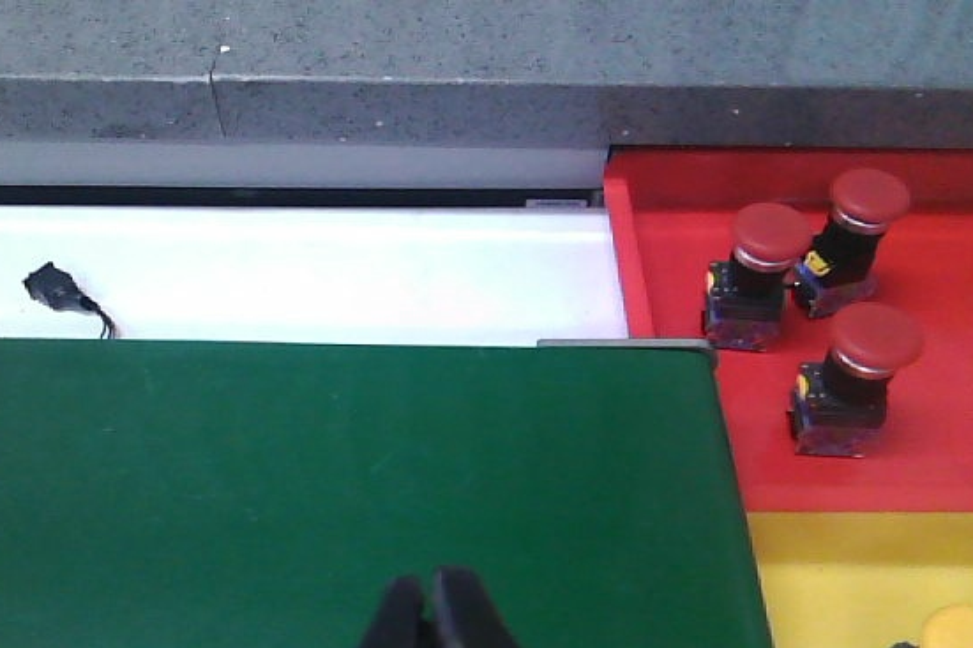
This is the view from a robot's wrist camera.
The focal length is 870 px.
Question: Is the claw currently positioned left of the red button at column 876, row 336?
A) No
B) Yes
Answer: B) Yes

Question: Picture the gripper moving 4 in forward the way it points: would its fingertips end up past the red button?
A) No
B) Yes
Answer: A) No

